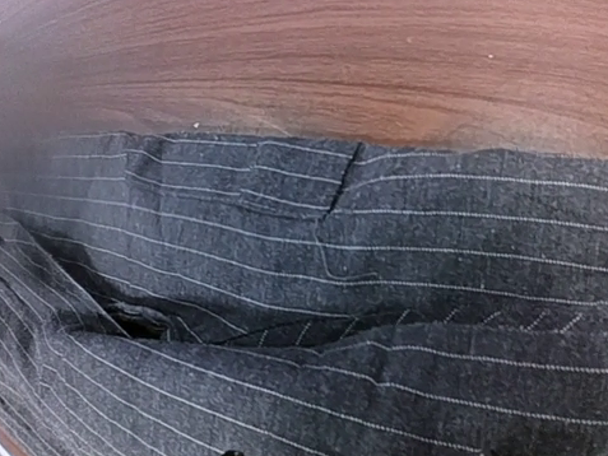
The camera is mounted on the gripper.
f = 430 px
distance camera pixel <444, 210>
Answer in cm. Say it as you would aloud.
twelve centimetres
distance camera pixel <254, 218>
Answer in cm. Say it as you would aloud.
fifteen centimetres
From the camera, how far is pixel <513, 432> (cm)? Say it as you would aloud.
nine centimetres
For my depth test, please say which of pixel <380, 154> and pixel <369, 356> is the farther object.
pixel <380, 154>
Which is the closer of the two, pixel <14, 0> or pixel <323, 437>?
pixel <323, 437>
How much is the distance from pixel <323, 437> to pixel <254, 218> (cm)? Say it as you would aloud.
eight centimetres
